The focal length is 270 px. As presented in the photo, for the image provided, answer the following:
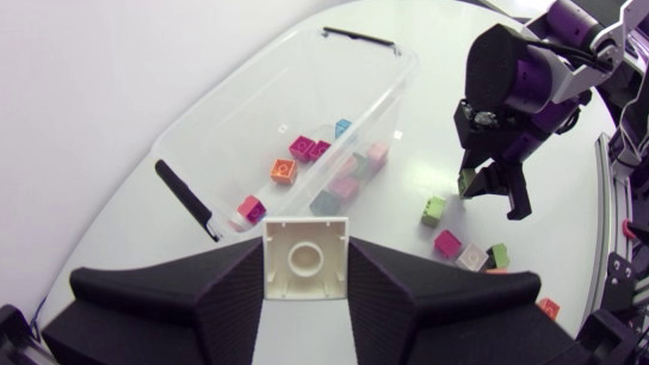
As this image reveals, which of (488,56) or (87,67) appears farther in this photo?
(87,67)

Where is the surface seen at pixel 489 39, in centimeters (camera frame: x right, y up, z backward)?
(13.1, 10.8, -16.1)

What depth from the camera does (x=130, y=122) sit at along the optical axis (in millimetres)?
463

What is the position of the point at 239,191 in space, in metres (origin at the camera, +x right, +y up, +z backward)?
(-0.126, -0.014, -0.386)

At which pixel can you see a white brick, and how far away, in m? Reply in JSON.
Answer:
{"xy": [306, 259], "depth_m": 0.102}

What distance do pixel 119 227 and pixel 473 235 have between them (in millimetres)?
617

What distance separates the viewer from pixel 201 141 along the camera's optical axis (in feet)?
0.993

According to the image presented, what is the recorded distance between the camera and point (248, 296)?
7.5 centimetres

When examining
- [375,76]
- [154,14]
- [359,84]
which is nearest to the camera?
[375,76]

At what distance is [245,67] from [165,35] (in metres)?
0.320

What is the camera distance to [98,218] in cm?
44.3

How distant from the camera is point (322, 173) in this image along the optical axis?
0.697ft

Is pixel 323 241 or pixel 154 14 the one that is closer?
pixel 323 241

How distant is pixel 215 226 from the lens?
0.639 ft

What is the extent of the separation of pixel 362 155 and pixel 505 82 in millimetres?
176

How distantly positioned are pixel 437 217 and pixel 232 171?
0.922 ft

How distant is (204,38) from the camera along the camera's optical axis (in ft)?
1.739

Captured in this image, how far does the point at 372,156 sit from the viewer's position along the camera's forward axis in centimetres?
34.2
